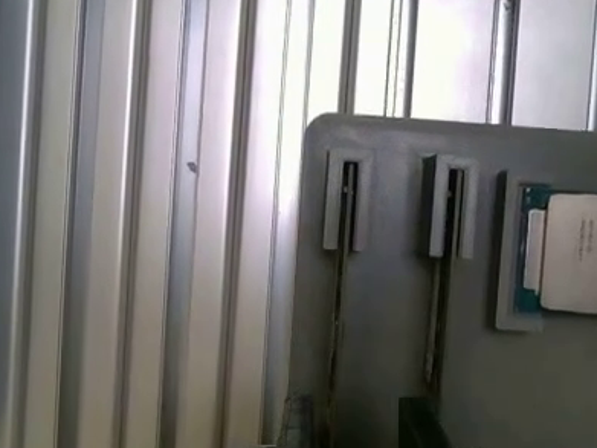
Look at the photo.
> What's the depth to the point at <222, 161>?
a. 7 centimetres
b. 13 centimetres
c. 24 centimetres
c.
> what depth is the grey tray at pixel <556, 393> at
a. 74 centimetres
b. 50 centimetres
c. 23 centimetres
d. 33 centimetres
c.
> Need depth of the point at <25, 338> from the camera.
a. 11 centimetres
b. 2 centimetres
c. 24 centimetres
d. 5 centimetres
c.
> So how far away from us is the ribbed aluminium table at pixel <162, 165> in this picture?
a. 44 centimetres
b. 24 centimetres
b.
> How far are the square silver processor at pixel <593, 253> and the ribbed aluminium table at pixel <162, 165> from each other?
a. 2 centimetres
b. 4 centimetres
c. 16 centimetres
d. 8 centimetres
c.
